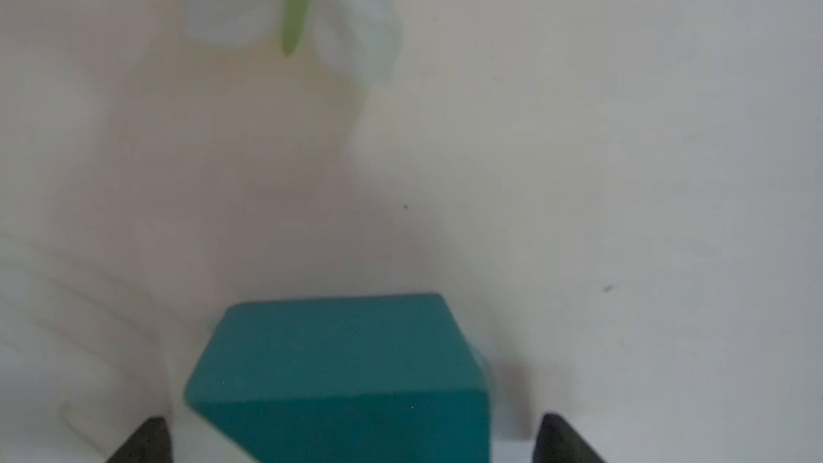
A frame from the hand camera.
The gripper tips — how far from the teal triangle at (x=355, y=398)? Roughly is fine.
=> 0.03 m
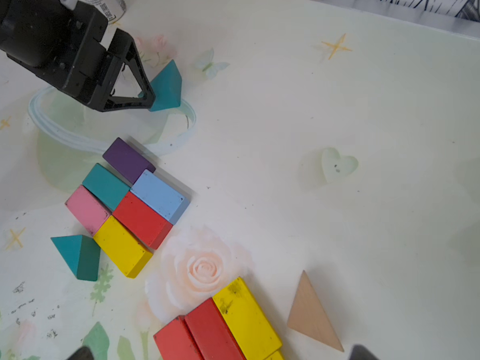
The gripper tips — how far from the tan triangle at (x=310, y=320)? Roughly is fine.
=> 0.12 m
